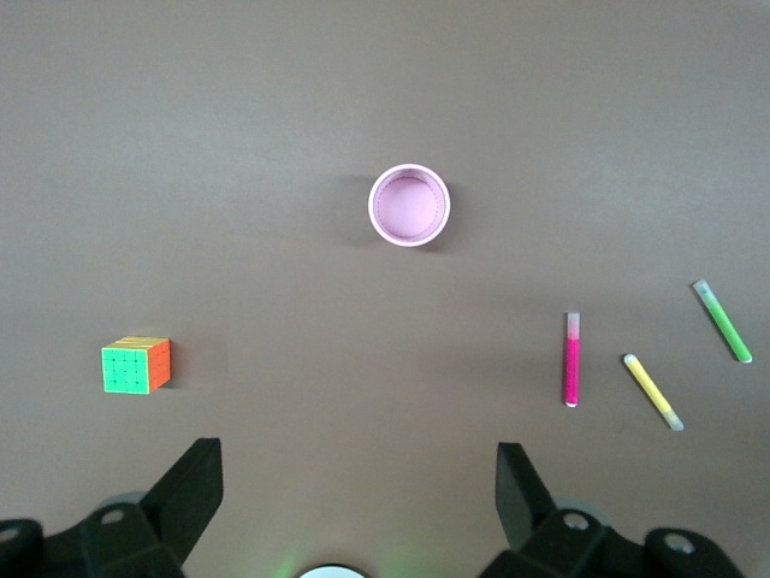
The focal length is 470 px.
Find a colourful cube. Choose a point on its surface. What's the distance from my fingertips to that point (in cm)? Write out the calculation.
Where the fingertips would meet: pixel (359, 470), depth ≈ 16.4 cm
Colourful cube: pixel (135, 361), depth ≈ 59.3 cm
Forward = object depth - fingertip depth = 59.3 - 16.4 = 42.9 cm
Right of the fingertips ≈ -31.4 cm
Down from the fingertips ≈ 2.4 cm
Straight-line distance = √(forward² + right² + down²) = √(42.9² + (-31.4)² + 2.4²) = 53.2 cm
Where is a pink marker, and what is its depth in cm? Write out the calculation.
Location: (573, 318)
Opposite edges: (572, 312), (572, 406)
Size in the image = 406 - 312 = 94 px
Physical size ≈ 13.0 cm
Depth = focal length · physical size / size in the image = 470 · 13.0 / 94 = 65.0 cm
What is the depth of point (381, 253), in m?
0.62
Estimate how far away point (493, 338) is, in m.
0.64
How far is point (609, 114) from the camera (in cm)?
58.6
